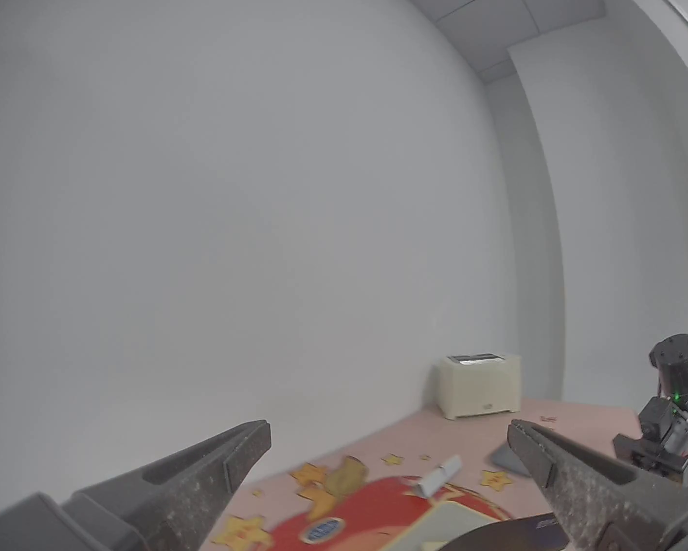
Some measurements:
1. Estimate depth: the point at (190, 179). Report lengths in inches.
The picture puts the point at (190, 179) at a depth of 12.8 inches.
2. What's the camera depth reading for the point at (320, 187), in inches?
The distance between the camera and the point at (320, 187) comes out to 18.6 inches.
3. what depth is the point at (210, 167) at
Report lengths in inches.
The camera is separated from the point at (210, 167) by 13.4 inches.
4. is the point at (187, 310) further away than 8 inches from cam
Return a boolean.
true
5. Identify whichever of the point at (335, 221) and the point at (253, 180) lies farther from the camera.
Between the point at (335, 221) and the point at (253, 180), the more distant from the lens is the point at (335, 221).
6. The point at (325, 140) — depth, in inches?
The z-distance from the camera to the point at (325, 140) is 18.4 inches.
